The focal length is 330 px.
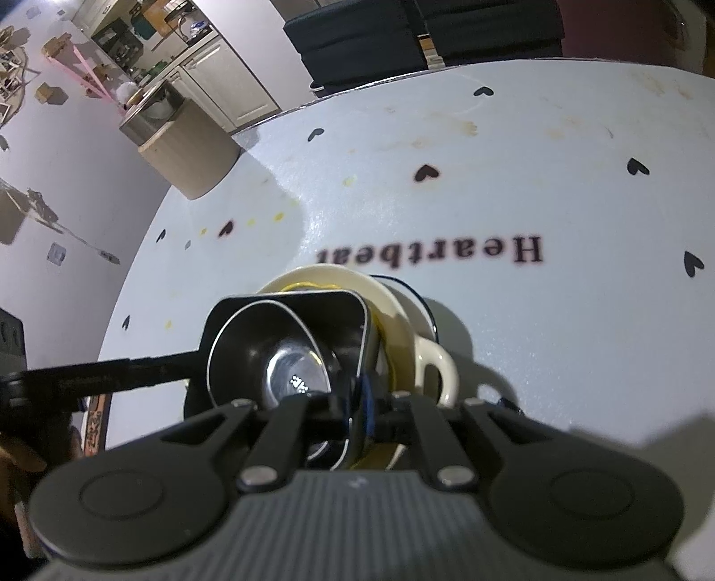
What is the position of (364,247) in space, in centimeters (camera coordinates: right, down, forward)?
(0.2, -5.5, 32.3)

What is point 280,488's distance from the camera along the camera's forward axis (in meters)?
0.052

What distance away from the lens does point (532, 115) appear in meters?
0.308

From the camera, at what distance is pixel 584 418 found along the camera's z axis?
0.183m

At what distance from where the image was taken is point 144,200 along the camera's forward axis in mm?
926

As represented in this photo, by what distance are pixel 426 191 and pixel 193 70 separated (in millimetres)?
2541

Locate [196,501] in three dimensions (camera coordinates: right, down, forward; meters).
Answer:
(-0.028, 0.033, 0.044)

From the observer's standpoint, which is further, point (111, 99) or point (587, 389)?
point (111, 99)

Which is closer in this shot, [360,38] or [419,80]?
[419,80]

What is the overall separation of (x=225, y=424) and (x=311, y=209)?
1.123 ft

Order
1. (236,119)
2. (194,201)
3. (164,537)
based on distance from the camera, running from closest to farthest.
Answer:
(164,537) < (194,201) < (236,119)

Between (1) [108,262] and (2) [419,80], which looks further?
(1) [108,262]

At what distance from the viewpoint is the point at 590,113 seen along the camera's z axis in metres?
0.274

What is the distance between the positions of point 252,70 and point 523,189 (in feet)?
7.570

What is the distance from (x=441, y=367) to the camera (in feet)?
0.522

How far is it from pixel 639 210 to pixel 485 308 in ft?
0.596

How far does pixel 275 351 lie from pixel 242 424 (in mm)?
129

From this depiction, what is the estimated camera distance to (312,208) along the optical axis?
383mm

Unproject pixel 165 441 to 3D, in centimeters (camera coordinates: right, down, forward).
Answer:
(-4.5, 3.1, 6.2)

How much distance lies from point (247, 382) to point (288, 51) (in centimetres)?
222.3

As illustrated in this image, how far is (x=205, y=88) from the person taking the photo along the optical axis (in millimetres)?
1944

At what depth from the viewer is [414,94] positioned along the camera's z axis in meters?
0.409

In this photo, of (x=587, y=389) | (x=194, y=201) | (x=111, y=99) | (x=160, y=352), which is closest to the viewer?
(x=587, y=389)
